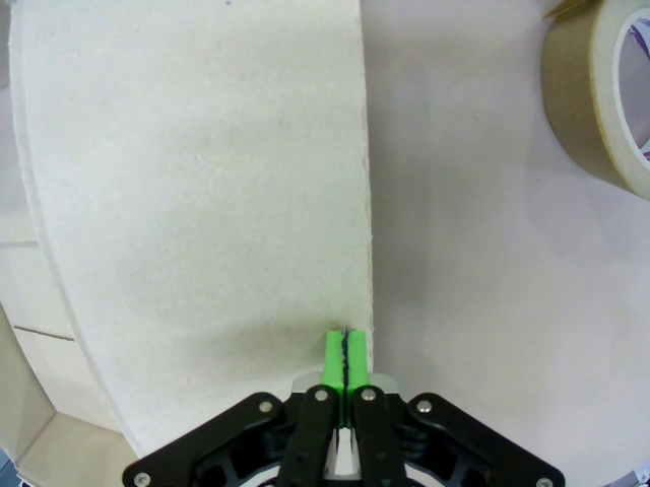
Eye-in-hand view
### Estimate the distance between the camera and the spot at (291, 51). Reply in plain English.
From the viewpoint of this photo, the spot at (291, 51) is 99mm away.

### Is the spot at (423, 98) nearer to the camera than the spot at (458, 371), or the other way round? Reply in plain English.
Of the spot at (458, 371) and the spot at (423, 98), nearest the camera position is the spot at (423, 98).

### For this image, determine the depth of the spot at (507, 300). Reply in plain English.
From where the picture was taken, the spot at (507, 300) is about 200mm away.

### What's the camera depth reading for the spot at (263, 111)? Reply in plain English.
The range from the camera to the spot at (263, 111) is 105mm.

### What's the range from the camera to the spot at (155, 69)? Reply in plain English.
From the lens, the spot at (155, 69) is about 94mm away.

